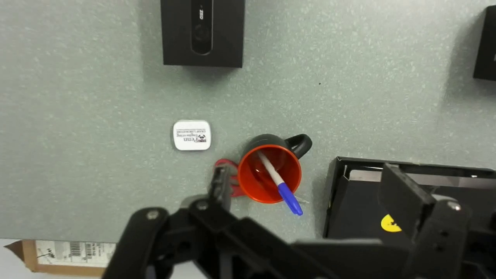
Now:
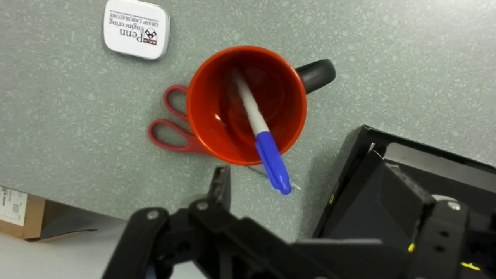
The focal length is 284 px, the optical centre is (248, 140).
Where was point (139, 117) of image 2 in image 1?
[201, 182]
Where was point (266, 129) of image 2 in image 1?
[282, 181]
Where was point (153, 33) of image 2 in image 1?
[203, 136]
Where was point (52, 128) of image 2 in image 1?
[148, 200]
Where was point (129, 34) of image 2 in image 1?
[189, 139]
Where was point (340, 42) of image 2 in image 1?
[311, 115]
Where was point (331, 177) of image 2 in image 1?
[326, 191]
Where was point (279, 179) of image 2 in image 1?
[295, 207]
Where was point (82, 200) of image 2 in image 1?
hidden
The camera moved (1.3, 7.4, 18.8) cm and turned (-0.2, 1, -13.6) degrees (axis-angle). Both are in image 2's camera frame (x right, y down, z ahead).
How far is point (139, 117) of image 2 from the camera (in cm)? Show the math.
In image 1: (201, 182)
Lens distortion: small
Without the rotation = (201, 182) rotated by (0.2, -1, 13.6) degrees = (187, 168)
Parallax in y = 168 − 117 = 51 px
Pixels from centre = 168 − 140 = 28 px
Depth = (focal length × move down − pixels from centre × move ahead) ÷ parallax = (284 × 7.4 − 28 × 18.8) ÷ 51 = (2101.6 − 526.4) ÷ 51 = 1575.2 ÷ 51 = 30.9 cm
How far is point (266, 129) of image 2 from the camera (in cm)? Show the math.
In image 1: (282, 181)
Lens distortion: small
Without the rotation = (282, 181) rotated by (0.2, -1, 13.6) degrees = (267, 186)
Parallax in y = 186 − 129 = 57 px
Pixels from centre = 186 − 140 = 46 px
Depth = (focal length × move down − pixels from centre × move ahead) ÷ parallax = (284 × 7.4 − 46 × 18.8) ÷ 57 = (2101.6 − 864.8) ÷ 57 = 1236.8 ÷ 57 = 21.7 cm
